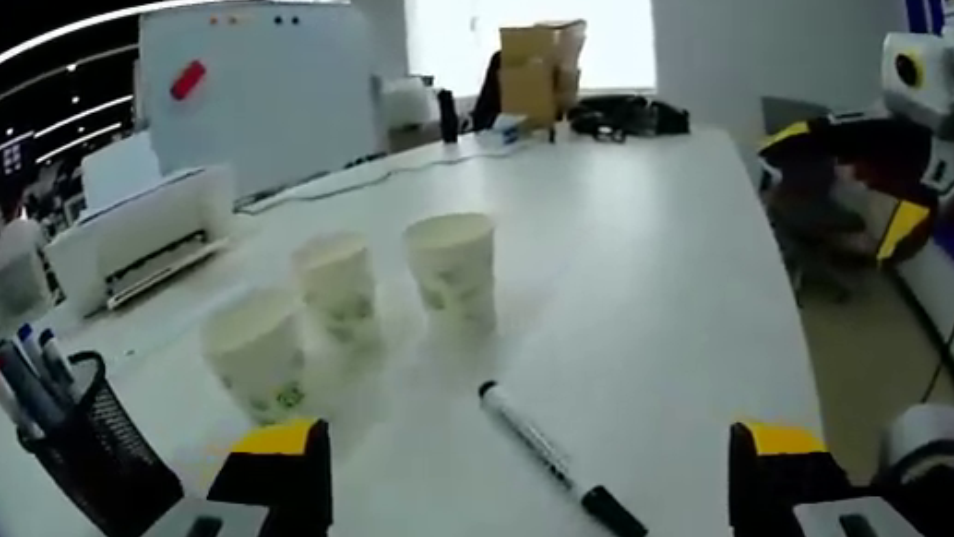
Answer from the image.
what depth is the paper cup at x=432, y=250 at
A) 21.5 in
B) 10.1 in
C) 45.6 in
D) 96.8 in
B
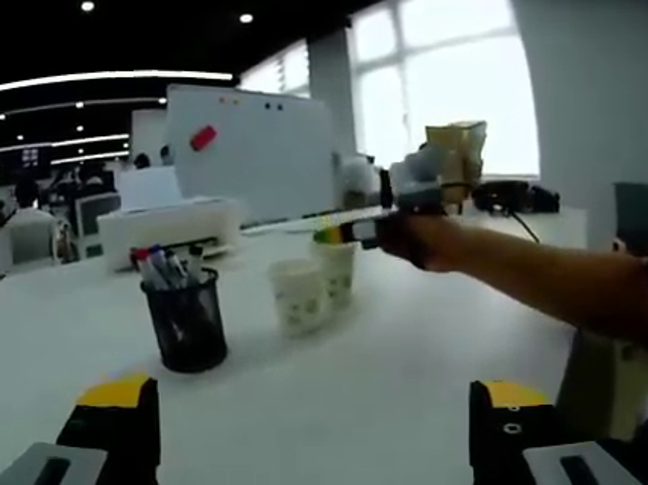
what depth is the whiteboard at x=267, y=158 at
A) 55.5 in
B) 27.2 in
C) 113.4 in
A
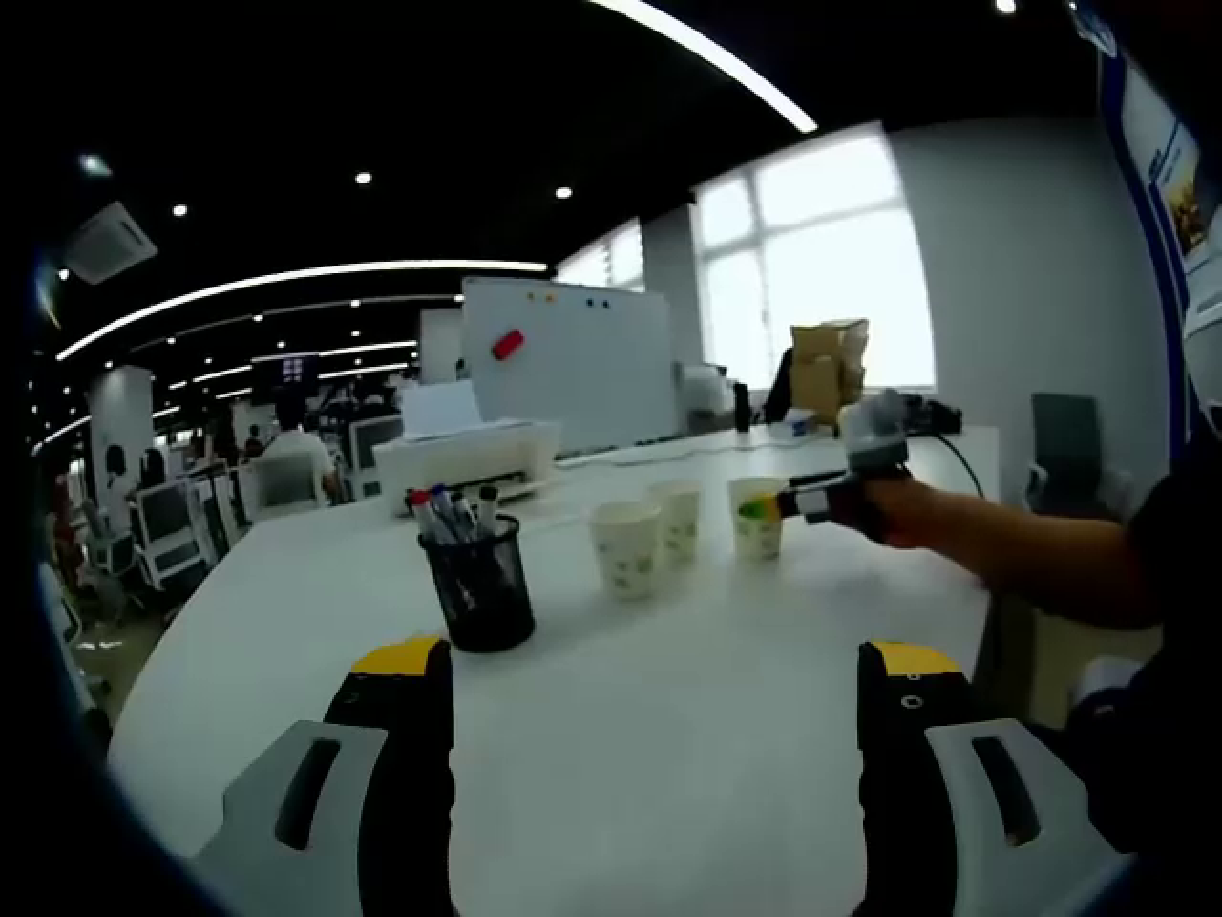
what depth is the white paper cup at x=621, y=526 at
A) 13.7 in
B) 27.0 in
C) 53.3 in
A
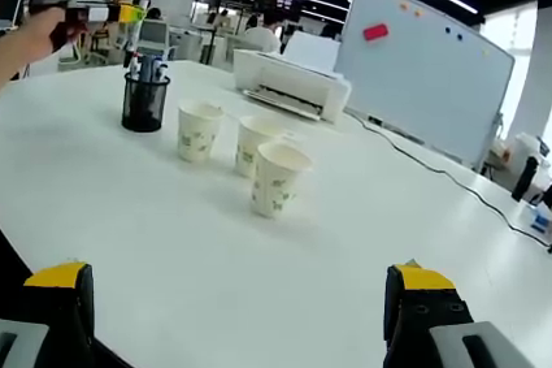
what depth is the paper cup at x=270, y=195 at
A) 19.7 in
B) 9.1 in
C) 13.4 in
C
